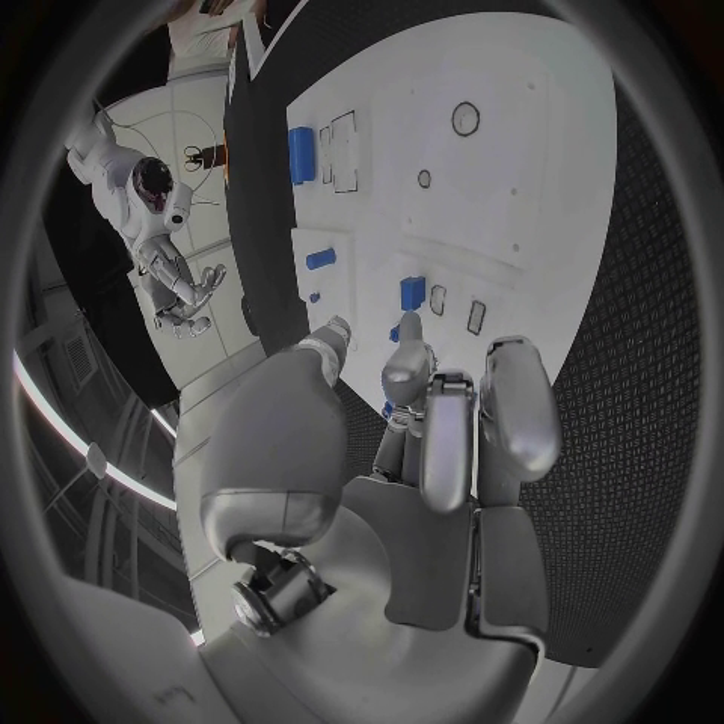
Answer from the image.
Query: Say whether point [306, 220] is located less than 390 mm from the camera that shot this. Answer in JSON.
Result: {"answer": true}
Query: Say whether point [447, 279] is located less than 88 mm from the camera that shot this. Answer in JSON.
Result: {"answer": false}
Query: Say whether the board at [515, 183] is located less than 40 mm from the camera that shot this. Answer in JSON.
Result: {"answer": false}
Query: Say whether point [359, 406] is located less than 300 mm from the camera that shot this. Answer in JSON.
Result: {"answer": false}
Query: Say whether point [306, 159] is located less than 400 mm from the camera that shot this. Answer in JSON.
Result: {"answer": true}
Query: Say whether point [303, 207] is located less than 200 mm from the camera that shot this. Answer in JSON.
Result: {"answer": false}
